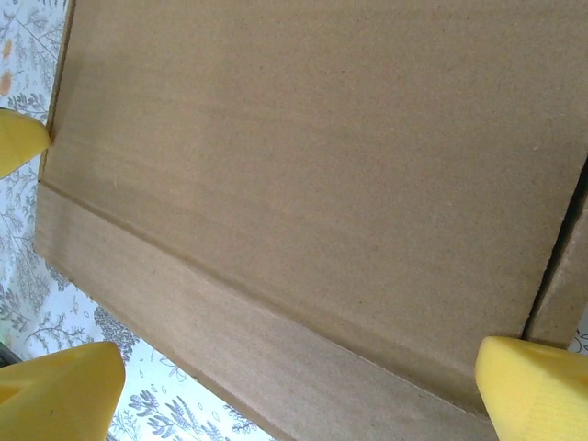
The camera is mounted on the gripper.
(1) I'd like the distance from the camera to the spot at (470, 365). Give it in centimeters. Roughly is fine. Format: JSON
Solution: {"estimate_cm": 10}
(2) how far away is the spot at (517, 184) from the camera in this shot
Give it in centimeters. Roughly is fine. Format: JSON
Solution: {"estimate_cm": 9}
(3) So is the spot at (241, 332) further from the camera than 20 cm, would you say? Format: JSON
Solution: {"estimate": false}
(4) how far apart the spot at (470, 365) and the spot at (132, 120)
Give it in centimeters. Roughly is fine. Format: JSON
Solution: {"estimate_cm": 18}
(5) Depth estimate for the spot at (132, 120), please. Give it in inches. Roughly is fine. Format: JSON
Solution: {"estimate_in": 7}
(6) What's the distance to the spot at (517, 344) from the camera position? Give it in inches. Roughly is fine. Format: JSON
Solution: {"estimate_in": 3}
